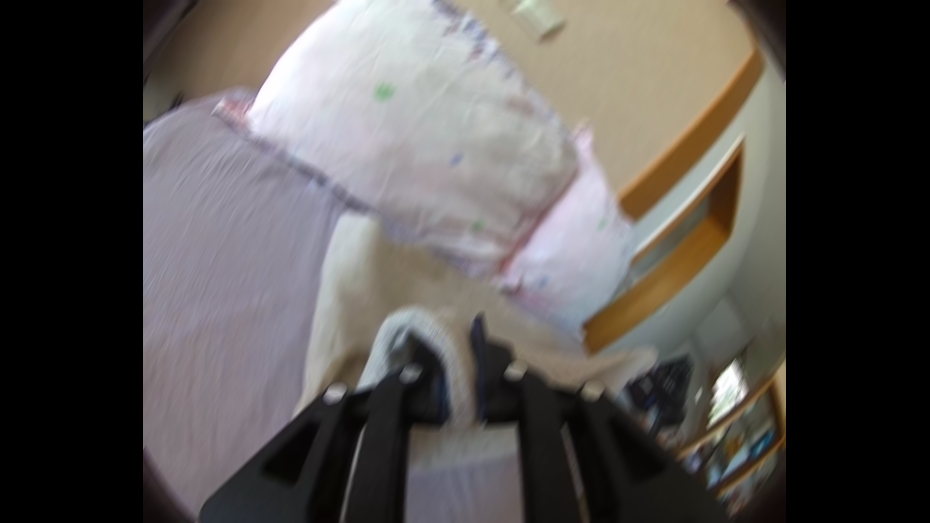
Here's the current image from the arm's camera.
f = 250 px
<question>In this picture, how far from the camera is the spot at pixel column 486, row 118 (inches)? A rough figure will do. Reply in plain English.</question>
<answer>13 in, roughly.</answer>
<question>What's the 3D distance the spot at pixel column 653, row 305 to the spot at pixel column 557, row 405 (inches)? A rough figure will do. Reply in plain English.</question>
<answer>Somewhere around 83 in.</answer>
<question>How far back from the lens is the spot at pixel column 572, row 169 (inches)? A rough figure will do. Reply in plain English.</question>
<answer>18 in or so.</answer>
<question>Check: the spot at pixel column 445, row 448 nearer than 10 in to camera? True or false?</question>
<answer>true</answer>
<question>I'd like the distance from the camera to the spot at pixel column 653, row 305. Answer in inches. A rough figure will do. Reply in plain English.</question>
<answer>It's 60 in away.</answer>
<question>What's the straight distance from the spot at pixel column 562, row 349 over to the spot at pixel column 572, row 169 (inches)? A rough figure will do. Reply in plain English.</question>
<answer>It's about 17 in.</answer>
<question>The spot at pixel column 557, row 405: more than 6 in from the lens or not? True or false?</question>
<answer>false</answer>
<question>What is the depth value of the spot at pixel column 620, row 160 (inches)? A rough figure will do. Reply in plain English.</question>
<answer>Somewhere near 22 in.</answer>
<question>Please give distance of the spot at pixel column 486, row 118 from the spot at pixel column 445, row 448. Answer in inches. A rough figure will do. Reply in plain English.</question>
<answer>It comes to 16 in.</answer>
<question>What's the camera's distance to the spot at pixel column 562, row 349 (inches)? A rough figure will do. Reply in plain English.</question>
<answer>23 in or so.</answer>
